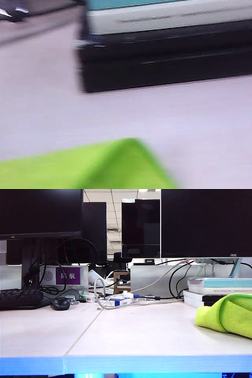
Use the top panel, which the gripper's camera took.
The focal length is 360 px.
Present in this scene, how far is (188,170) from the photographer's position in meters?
0.28

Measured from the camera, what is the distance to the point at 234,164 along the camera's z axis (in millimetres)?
272

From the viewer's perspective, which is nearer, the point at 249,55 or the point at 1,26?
the point at 249,55

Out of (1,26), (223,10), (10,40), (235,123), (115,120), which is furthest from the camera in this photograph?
(1,26)

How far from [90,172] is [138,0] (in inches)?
8.59

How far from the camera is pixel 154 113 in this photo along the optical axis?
1.124 ft

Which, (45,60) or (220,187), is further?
(45,60)

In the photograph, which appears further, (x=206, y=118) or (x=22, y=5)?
(x=22, y=5)

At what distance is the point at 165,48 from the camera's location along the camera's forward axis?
14.59 inches

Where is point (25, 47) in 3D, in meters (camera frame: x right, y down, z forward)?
(-0.135, -0.063, 0.509)

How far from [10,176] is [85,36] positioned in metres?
0.20

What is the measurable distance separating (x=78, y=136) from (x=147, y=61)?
0.11 m

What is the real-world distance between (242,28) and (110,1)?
13.8cm

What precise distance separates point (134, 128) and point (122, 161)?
0.249ft

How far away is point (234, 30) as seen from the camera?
363mm

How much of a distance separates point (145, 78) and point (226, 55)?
0.286ft

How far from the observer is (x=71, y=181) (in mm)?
208

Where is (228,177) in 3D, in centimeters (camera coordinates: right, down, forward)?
(7.7, 6.2, 26.2)

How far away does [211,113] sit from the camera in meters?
0.33

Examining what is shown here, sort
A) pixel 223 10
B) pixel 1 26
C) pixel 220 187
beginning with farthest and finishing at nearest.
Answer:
pixel 1 26 > pixel 223 10 > pixel 220 187

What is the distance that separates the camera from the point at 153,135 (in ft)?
1.04

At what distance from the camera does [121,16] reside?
1.246ft

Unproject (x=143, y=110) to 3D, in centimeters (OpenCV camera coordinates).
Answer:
(1.7, 1.6, 34.9)
